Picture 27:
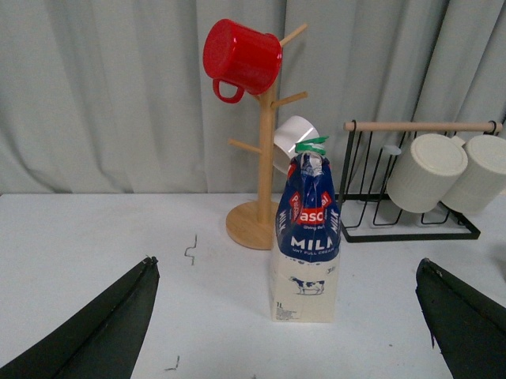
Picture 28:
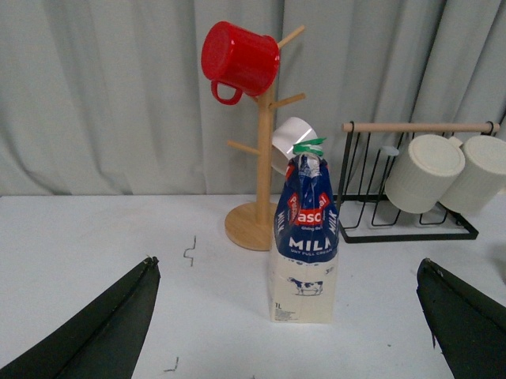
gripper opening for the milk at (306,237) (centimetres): 6.7
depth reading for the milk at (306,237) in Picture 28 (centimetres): 30.2
